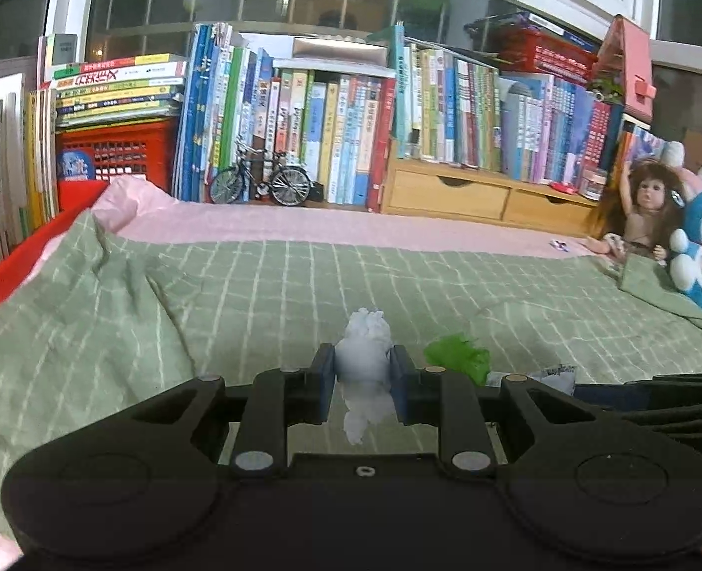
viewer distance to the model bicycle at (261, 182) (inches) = 23.2
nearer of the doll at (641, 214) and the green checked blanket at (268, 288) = green checked blanket
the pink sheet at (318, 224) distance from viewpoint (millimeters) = 544
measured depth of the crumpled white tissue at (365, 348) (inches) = 5.3
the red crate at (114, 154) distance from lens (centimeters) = 47.6
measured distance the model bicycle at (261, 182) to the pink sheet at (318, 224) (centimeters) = 13.7
